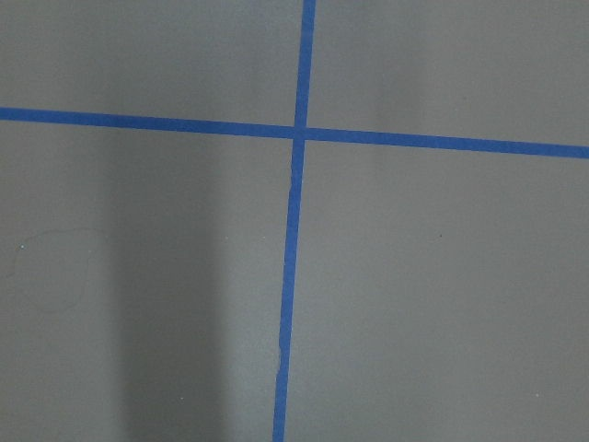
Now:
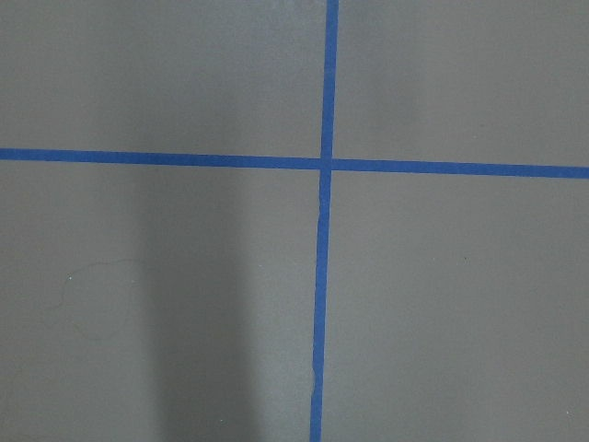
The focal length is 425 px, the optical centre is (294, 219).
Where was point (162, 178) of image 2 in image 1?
[126, 141]
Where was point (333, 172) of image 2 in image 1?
[307, 142]
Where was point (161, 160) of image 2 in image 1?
[126, 123]
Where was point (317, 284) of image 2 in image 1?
[286, 259]
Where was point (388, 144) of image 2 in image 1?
[366, 114]
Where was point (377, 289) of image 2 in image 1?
[349, 266]
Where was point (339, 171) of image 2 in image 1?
[312, 141]
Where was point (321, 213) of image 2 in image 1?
[293, 184]
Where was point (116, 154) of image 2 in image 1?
[78, 114]
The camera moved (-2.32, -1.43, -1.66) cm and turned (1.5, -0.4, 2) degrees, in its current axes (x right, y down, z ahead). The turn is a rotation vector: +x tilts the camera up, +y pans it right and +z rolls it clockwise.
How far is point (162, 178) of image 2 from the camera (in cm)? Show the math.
Match in image 1: (126, 141)
Lens distortion: small
Corrected for the turn = (126, 141) rotated by (-1.5, 0.4, -2) degrees = (128, 158)
Disparity in x = 128 − 162 = -34 px
Pixels from centre = 128 − 294 = -166 px
Depth = (focal length × move right − pixels from centre × move ahead) / disparity = (425 × (-2.32) − (-166) × (-1.66)) / (-34) = (-986 − 275.56) / (-34) = -1261.56 / (-34) = 37.1 cm
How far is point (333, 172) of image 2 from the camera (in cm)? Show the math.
Match in image 1: (307, 142)
Lens distortion: small
Corrected for the turn = (307, 142) rotated by (-1.5, 0.4, -2) degrees = (307, 153)
Disparity in x = 307 − 333 = -26 px
Pixels from centre = 307 − 294 = 13 px
Depth = (focal length × move right − pixels from centre × move ahead) / disparity = (425 × (-2.32) − 13 × (-1.66)) / (-26) = (-986 − (-21.58)) / (-26) = -964.42 / (-26) = 37.1 cm
